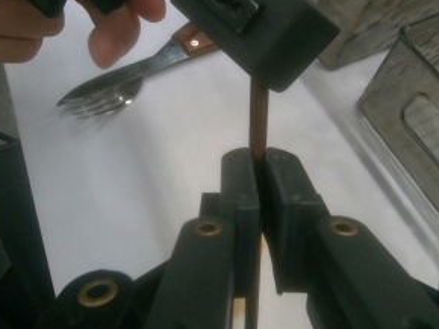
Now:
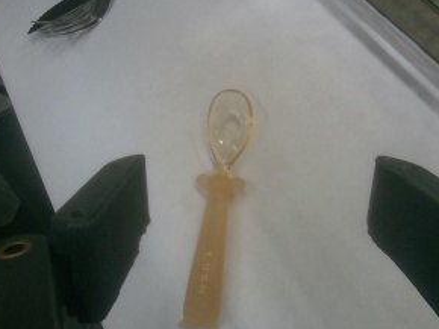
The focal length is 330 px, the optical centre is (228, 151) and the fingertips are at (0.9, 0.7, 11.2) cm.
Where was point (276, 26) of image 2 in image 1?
[294, 142]
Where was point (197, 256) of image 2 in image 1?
out of view
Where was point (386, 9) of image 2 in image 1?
[394, 147]
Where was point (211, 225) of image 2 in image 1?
out of view
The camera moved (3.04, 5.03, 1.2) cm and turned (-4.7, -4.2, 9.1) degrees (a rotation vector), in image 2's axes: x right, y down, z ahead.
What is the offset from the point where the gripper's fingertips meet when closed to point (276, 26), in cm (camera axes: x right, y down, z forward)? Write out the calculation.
Match in image 1: (294, 142)
Lens distortion: small
Corrected for the turn = (294, 142) rotated by (4.7, 4.2, -9.1) degrees = (316, 102)
Shift in y = 102 - 26 = 76 px
Pixels from centre = 102 - 151 = -49 px
Depth = (focal length · move down - pixels from centre · move ahead) / shift = (330 · 5.03 - (-49) · 1.2) / 76 = (1659.9 - (-58.8)) / 76 = 1718.7 / 76 = 22.6 cm
Right of the camera = (x - centre x) · depth / focal length = (276 - 228) · 22.6 / 330 = 3.3 cm
Down from the camera = (y - centre y) · depth / focal length = (26 - 151) · 22.6 / 330 = -8.6 cm
Offset = (right, down, depth) - fingertips = (3.3, -8.6, 22.6) - (0.9, 0.7, 11.2) = (2.4, -9.3, 11.4) cm
Is that point where the fingertips would close? no
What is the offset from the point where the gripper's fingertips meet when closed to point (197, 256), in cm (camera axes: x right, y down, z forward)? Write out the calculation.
Match in image 1: out of view, so can't triangulate
Depth by eye ≈ 16.6 cm
Right of the camera = (x - centre x) · depth / focal length = (197 - 228) · 16.6 / 330 = -1.6 cm
Down from the camera = (y - centre y) · depth / focal length = (256 - 151) · 16.6 / 330 = 5.3 cm
Offset = (right, down, depth) - fingertips = (-1.6, 5.3, 16.6) - (0.9, 0.7, 11.2) = (-2.5, 4.6, 5.4) cm
Is that point where the fingertips would close? no
